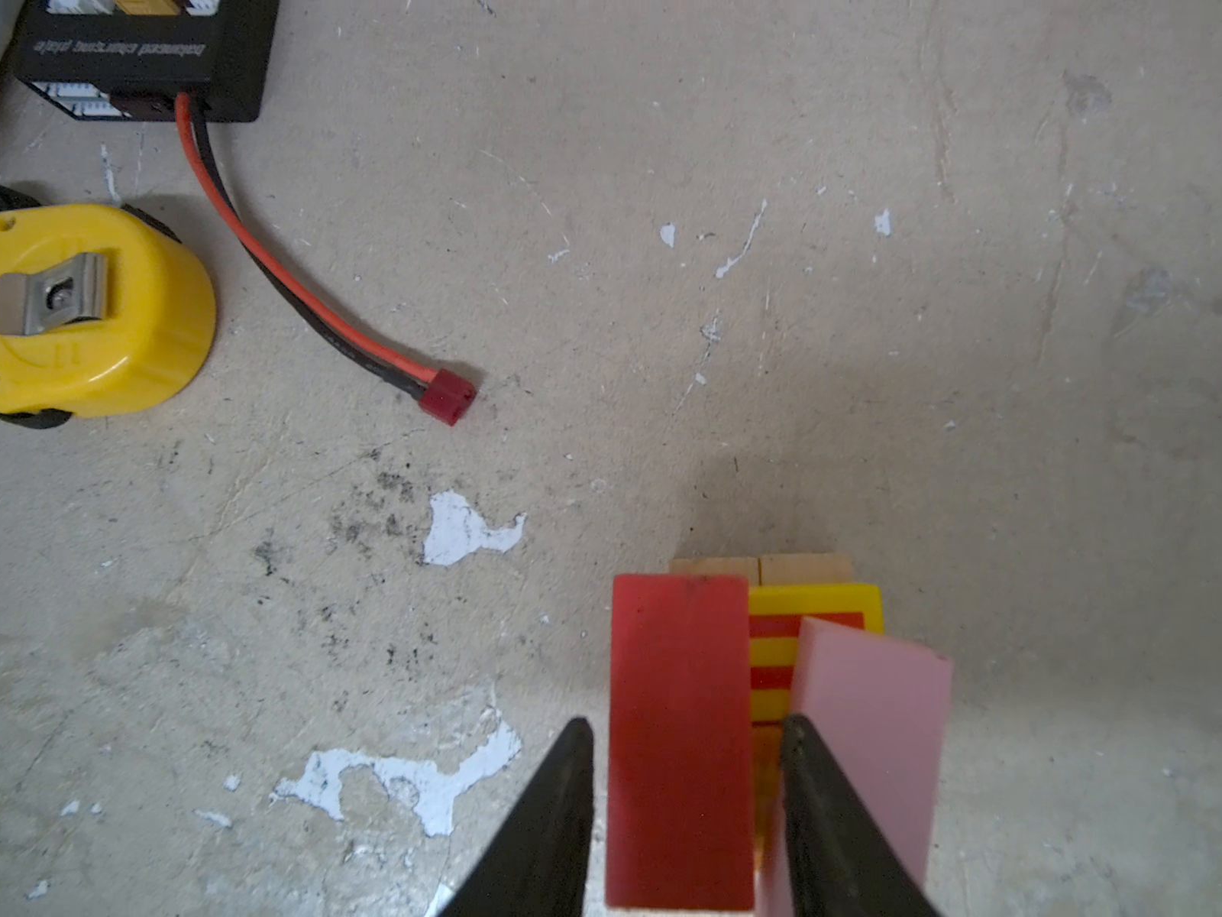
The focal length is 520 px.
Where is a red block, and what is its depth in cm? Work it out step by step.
Pixel: (679, 807)
Edge pixels: (609, 743), (749, 743)
Span in pixels = 749 − 609 = 140 px
Physical span ≈ 2.9 cm
Depth = focal length × physical span ÷ span in pixels = 520 × 2.9 ÷ 140 = 10.8 cm
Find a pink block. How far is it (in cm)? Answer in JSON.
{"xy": [872, 685], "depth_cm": 10.7}
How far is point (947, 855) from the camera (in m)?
0.140
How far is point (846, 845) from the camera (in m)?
0.065
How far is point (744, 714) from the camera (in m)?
0.105
